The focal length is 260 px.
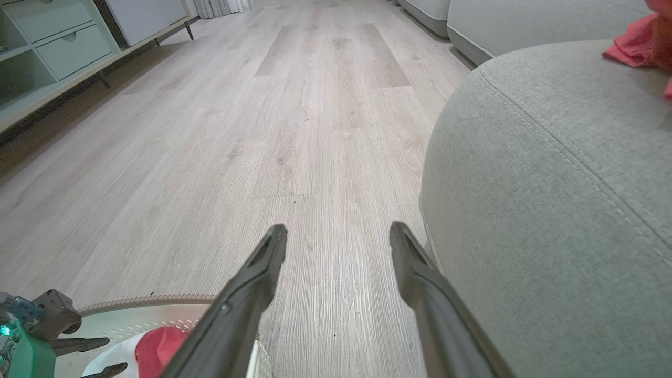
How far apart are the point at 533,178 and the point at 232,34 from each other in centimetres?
274.7

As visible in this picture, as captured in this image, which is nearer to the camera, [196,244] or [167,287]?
[167,287]

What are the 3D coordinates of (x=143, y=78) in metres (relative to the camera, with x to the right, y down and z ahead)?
(-1.229, -0.715, 1.643)

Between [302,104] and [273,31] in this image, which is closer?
[302,104]

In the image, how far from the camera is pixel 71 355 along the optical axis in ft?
1.08

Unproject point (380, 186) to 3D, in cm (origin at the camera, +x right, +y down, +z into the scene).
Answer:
(11.7, -0.9, 67.9)

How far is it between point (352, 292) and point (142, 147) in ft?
3.18

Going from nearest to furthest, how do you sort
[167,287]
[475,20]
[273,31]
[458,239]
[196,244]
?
[458,239] → [167,287] → [196,244] → [475,20] → [273,31]

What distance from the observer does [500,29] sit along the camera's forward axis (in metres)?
0.89

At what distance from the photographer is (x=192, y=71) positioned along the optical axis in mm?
1614

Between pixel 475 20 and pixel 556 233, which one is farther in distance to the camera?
pixel 475 20

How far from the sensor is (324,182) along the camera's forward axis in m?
0.71

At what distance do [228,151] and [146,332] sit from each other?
2.055 ft

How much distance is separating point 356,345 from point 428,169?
298mm

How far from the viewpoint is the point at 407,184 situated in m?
0.67

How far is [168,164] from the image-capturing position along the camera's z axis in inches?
34.18

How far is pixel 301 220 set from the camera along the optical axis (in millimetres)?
622

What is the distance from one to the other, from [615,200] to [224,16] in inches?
156.21

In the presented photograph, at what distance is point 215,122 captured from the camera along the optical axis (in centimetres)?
105.5

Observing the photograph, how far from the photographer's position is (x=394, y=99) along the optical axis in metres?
1.03

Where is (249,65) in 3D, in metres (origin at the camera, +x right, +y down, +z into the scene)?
(-0.519, -0.753, 1.572)

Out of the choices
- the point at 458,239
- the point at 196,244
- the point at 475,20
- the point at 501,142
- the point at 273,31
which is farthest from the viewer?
the point at 273,31

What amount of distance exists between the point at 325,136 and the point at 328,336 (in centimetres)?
61.9
